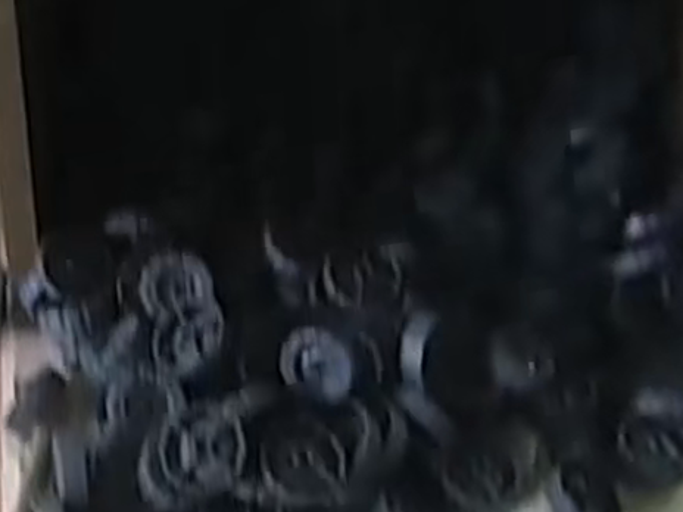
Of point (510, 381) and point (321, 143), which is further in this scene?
point (321, 143)

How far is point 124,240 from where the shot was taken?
565 mm

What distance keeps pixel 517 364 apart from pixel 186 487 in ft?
0.602

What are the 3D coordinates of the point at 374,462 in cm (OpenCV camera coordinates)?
(1.5, 9.7, 50.5)

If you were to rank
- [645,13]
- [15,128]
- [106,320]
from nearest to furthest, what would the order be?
[15,128] < [106,320] < [645,13]

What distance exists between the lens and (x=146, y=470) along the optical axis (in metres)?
0.494

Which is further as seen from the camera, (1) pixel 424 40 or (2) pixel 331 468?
(1) pixel 424 40

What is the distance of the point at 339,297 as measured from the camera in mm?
553

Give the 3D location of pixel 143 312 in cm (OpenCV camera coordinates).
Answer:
(-10.2, 2.9, 54.6)

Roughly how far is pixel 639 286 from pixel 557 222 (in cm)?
5.8

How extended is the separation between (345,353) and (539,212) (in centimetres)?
17.9

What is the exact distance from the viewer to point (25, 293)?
1.827ft

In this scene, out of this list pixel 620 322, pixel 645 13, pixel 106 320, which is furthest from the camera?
pixel 645 13

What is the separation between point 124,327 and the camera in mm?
538

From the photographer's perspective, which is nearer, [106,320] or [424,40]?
[106,320]

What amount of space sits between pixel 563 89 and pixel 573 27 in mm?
43

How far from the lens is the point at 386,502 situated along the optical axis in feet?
1.722

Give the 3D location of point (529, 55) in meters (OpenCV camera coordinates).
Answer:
(0.118, -0.127, 0.689)

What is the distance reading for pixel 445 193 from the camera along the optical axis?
658mm

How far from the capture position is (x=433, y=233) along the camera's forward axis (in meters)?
0.632

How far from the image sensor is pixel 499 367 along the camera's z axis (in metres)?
0.560

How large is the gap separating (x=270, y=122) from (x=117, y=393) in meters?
0.218

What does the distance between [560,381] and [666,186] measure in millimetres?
173
